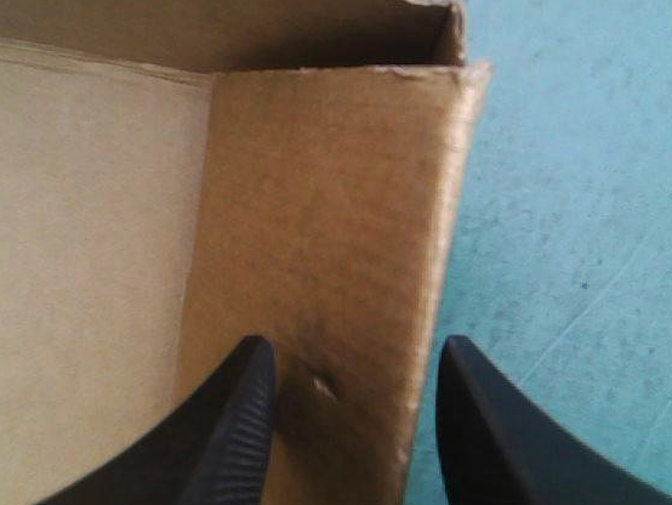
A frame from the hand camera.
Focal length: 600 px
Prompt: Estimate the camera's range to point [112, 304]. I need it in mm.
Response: 204 mm

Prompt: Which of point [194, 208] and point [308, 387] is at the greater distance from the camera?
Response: point [194, 208]

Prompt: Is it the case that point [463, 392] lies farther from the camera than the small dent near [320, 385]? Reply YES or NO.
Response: NO

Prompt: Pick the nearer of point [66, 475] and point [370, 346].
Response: point [370, 346]

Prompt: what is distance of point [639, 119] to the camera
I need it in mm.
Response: 190 mm

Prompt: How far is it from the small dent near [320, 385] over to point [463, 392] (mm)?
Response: 31 mm

